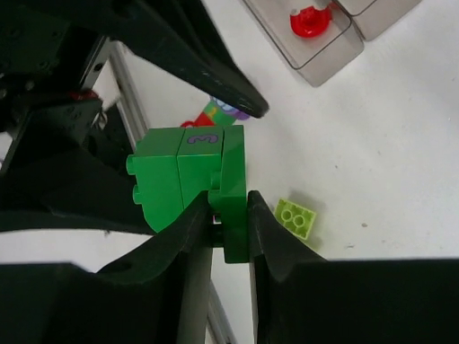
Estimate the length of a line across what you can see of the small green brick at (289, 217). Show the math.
True size ≈ 4.5 cm
Edge pixels: (275, 211), (311, 227)
Apparent size = √((311 - 275)² + (227 - 211)²) = 39 px
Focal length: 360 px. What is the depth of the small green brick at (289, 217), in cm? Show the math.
Depth = focal length × true size / apparent size = 360 × 4.5 / 39 = 41.5 cm
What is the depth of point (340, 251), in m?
0.380
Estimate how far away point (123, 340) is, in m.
0.046
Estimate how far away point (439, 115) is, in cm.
35.4
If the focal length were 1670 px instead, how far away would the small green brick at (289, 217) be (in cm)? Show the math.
Depth = focal length × true size / apparent size = 1670 × 4.5 / 39 = 192.7 cm
